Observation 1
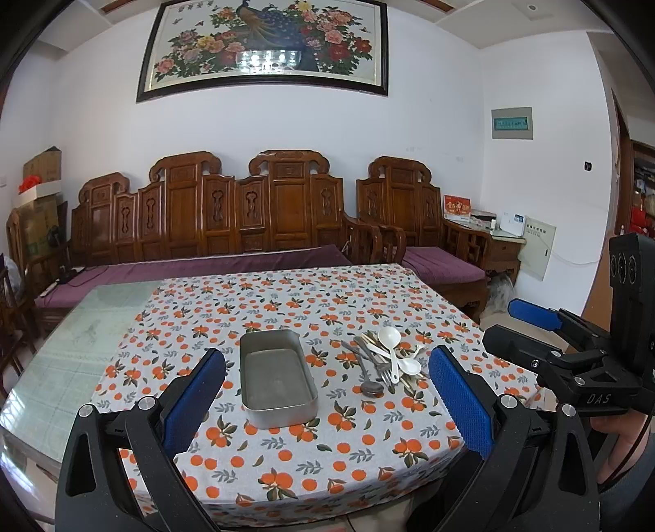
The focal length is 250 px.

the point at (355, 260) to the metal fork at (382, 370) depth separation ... 926 millimetres.
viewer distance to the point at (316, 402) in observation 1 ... 365 millimetres.
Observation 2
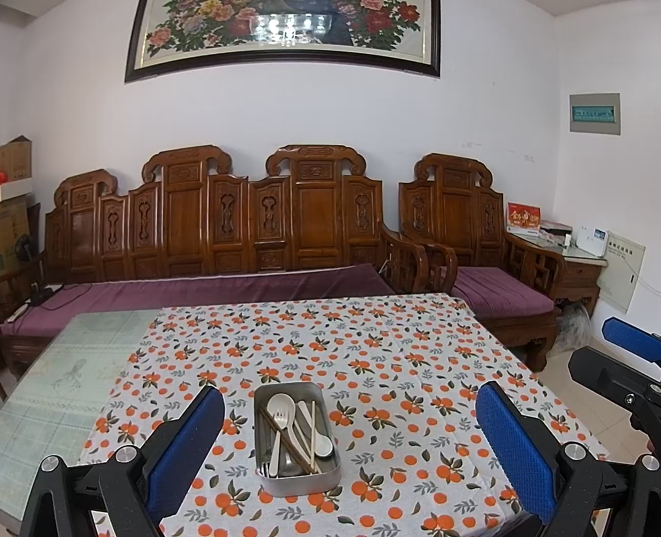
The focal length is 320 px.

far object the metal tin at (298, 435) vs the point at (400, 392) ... The point at (400, 392).
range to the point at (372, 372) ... 661 millimetres.
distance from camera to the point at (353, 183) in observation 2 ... 1635 millimetres.
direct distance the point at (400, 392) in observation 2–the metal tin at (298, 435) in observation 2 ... 234 millimetres.
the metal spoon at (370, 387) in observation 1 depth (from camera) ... 430 millimetres.
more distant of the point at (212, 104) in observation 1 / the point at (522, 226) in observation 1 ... The point at (522, 226) in observation 1.
